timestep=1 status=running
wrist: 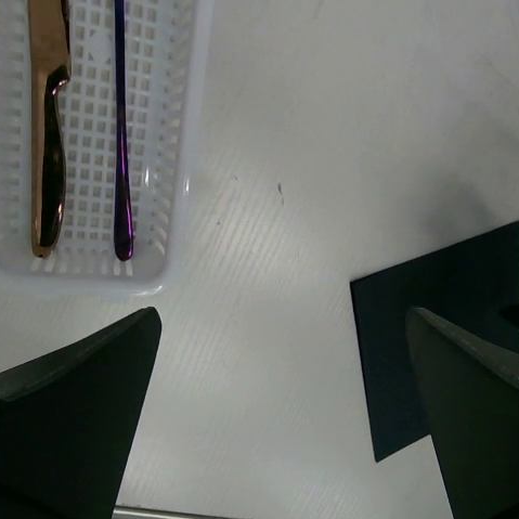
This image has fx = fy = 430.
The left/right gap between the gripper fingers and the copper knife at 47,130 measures 0.133 m to the left.
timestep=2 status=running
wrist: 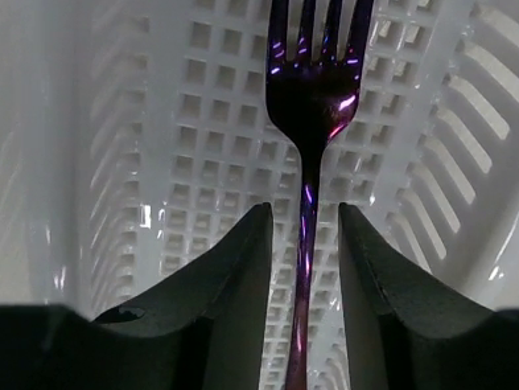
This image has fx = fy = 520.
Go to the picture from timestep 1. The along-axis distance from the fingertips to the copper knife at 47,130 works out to 0.127 m.
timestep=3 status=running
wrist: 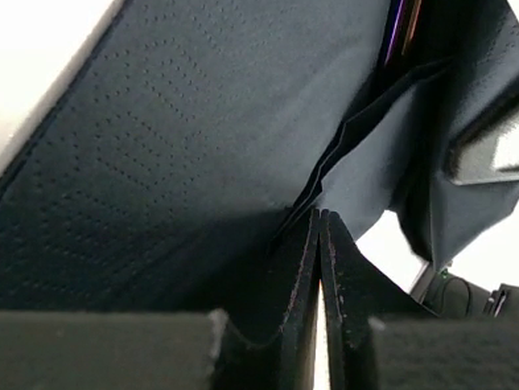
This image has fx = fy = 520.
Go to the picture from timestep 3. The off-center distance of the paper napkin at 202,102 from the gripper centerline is 0.017 m to the left.
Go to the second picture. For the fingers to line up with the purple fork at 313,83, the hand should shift 0.003 m to the right.
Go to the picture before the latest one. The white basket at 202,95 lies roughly 0.045 m from the fingertips.
